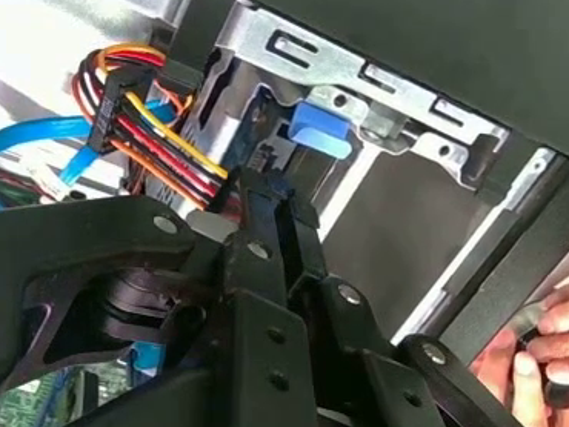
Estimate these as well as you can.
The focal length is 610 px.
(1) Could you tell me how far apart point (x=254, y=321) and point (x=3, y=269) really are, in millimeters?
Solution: Estimated: 37 millimeters.
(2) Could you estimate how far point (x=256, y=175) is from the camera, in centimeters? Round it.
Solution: 16 centimeters or so.
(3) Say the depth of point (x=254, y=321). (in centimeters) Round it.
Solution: Estimated at 9 centimeters.
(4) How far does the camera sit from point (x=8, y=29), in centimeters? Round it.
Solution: Depth: 28 centimeters.
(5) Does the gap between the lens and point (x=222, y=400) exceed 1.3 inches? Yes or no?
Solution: Yes
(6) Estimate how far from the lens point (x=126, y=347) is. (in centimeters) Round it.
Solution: Estimated at 11 centimeters.
